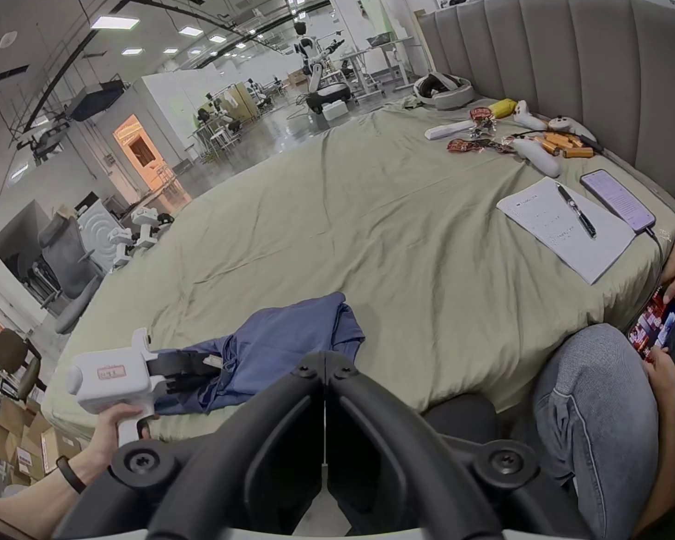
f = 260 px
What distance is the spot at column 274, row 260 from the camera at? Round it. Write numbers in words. fifty-three centimetres
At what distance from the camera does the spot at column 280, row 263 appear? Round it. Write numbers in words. fifty-two centimetres
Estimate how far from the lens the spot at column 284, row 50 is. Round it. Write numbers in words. five hundred thirty-one centimetres
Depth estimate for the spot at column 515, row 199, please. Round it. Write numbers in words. thirty-eight centimetres
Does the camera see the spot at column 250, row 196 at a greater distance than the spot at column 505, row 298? yep
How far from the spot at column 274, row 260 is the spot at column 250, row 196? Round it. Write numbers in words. forty-four centimetres
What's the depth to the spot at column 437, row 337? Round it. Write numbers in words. thirty centimetres
